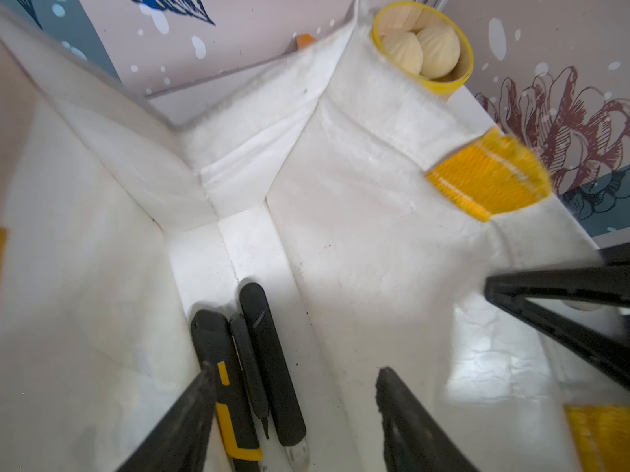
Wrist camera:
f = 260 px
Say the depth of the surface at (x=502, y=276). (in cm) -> 14.2 cm
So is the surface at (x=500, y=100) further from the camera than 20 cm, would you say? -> yes
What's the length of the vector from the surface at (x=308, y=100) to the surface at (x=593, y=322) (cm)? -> 15.3 cm
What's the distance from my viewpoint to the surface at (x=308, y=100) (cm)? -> 12.3 cm
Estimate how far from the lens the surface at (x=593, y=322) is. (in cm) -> 12.4 cm
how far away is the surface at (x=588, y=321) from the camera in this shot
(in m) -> 0.125 m
